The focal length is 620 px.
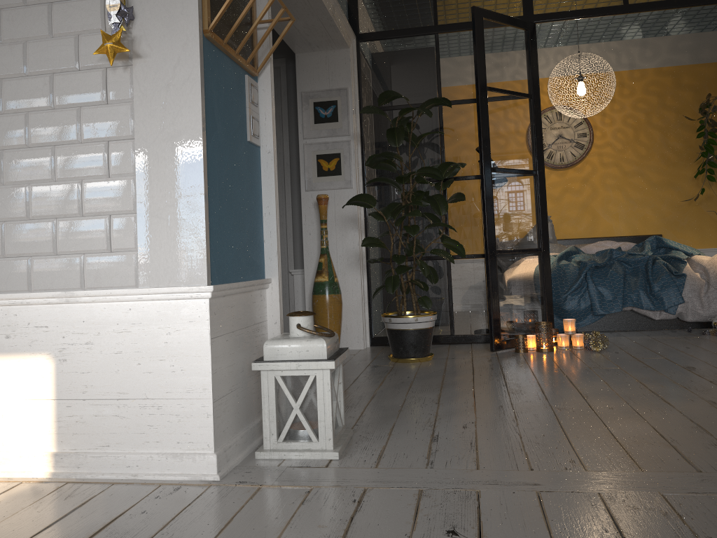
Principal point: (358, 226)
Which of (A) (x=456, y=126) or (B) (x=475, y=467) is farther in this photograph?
(A) (x=456, y=126)

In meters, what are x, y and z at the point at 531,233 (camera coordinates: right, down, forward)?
(1.22, 0.05, 4.36)

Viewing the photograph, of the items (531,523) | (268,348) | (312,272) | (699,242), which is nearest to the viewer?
(531,523)

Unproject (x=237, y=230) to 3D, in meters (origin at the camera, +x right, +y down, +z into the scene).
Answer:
(-0.43, 0.01, 2.22)

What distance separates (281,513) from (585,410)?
1.44 meters

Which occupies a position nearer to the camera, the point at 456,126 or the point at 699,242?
the point at 456,126

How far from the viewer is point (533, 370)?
11.2ft

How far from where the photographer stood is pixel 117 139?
2.00 metres

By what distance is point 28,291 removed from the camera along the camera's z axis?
79.9 inches

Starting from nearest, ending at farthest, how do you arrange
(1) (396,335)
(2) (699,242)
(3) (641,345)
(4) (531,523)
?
(4) (531,523)
(1) (396,335)
(3) (641,345)
(2) (699,242)

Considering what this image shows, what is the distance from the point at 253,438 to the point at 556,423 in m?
1.14

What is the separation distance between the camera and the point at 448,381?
10.6 ft

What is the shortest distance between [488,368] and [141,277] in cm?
223

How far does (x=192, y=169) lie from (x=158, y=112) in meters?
0.22

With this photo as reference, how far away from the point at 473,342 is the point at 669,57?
4.46 m

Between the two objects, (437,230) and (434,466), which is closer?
(434,466)

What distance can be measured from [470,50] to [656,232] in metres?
3.57

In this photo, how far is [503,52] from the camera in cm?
431

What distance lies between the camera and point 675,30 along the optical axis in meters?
6.73

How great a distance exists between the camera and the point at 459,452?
2.05m

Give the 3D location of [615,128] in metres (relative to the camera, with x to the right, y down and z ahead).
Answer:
(2.89, -1.10, 6.95)

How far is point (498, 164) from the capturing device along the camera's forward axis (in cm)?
421

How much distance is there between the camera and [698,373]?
3127 millimetres
